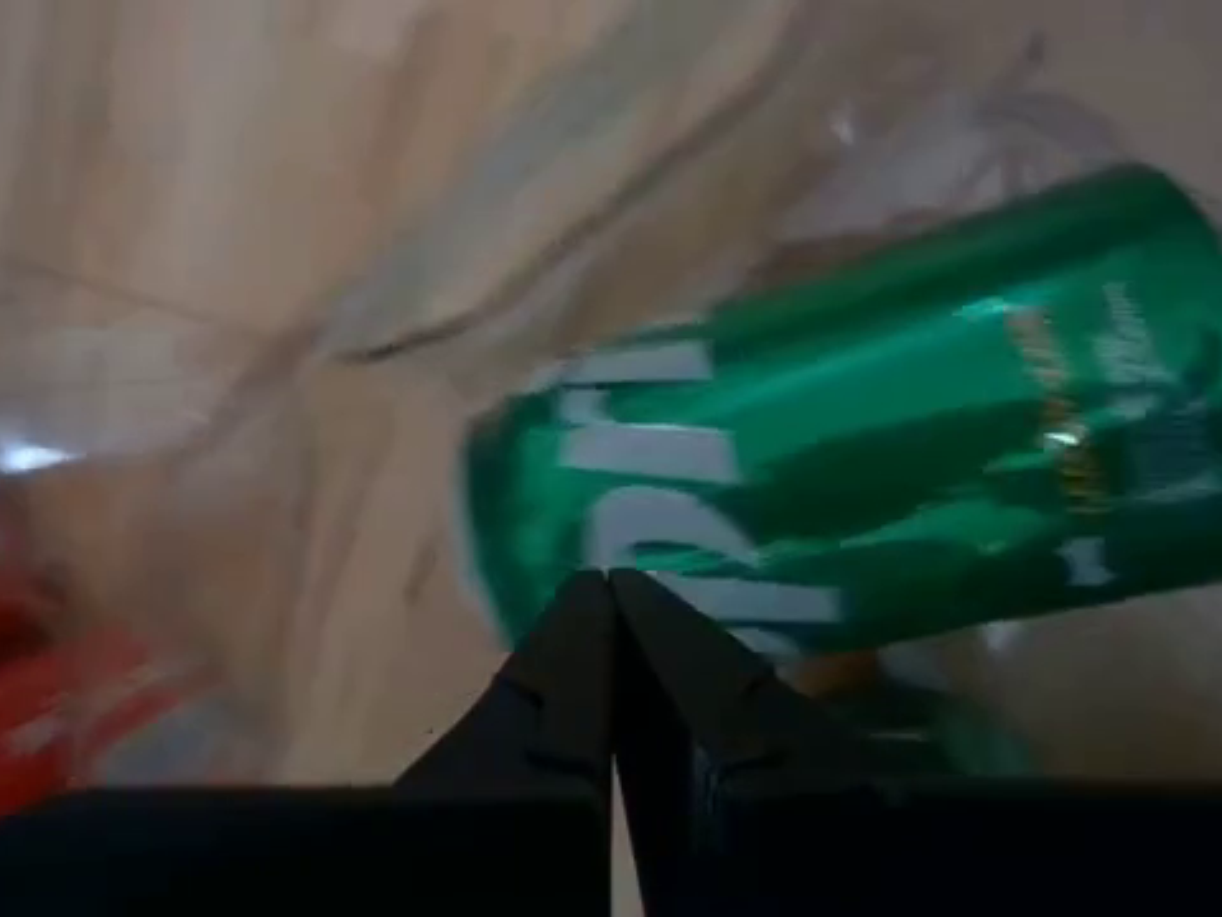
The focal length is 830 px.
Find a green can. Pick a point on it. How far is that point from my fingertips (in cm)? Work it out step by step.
Where the fingertips would meet: pixel (596, 611), depth: about 11.0 cm
Green can: pixel (948, 441), depth: about 10.7 cm
Ahead = object depth - fingertip depth = 10.7 - 11.0 = -0.3 cm
Right of the fingertips: about 4.6 cm
Down from the fingertips: about -2.2 cm
Straight-line distance = sqrt(ahead^2 + right^2 + down^2) = sqrt((-0.3)^2 + 4.6^2 + (-2.2)^2) = 5.1 cm
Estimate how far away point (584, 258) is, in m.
0.191
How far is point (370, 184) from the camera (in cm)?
20.5
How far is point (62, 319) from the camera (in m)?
0.246
